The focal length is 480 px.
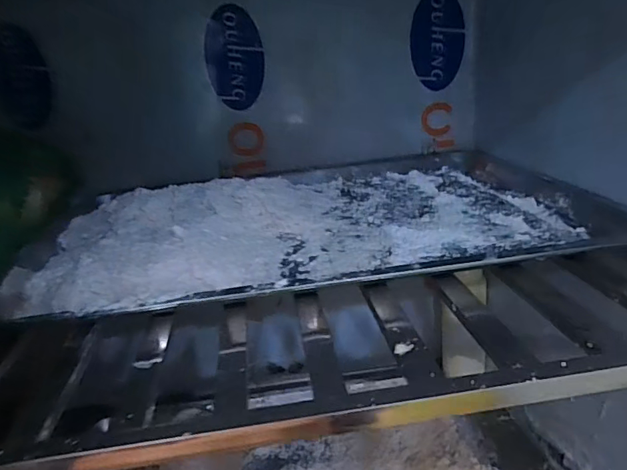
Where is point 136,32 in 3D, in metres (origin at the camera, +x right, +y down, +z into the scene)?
(-0.256, -0.294, 0.684)

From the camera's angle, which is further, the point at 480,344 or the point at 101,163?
the point at 101,163

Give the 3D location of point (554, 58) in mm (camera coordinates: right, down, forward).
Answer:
(265, -194, 528)

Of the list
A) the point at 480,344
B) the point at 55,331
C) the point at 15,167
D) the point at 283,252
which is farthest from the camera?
the point at 15,167

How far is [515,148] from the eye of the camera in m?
0.644

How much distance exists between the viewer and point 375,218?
0.554 m

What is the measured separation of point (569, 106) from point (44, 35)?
2.157 feet

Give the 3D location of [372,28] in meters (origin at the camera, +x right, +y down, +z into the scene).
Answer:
(0.084, -0.297, 0.688)

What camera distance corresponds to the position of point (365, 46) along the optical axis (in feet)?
2.287

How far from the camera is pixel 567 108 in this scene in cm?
52.5

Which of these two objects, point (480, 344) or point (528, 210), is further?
point (528, 210)

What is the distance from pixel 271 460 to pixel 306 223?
369 mm

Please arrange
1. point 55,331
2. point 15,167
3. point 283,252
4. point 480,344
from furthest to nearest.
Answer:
point 15,167
point 283,252
point 55,331
point 480,344

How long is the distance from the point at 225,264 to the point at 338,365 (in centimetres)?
14.8

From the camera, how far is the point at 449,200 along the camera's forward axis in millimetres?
586

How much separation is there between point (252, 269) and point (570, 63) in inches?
15.67

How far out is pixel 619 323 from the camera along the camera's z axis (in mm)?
324

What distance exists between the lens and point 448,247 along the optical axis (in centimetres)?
45.3

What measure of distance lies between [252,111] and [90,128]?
0.793 feet

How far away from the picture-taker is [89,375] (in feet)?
1.058

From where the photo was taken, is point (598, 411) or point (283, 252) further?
point (598, 411)

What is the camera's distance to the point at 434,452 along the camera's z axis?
671mm

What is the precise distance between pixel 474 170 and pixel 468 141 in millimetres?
65
